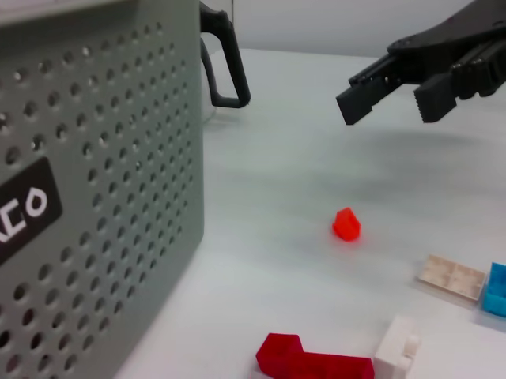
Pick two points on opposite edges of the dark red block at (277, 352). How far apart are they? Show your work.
Actual size: about 1.4 cm
Endpoints: (262, 343), (289, 359)
Apparent size = sqrt((289 - 262)^2 + (359 - 343)^2) = 31 px
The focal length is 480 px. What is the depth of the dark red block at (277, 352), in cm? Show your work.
Distance = focal length * actual size / apparent size = 480 * 1.4 / 31 = 21.7 cm
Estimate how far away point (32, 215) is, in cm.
14.6
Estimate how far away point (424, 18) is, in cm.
76.4
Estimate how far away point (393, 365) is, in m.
0.20
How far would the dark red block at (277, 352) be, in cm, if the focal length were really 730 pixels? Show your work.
Distance = focal length * actual size / apparent size = 730 * 1.4 / 31 = 33.0 cm
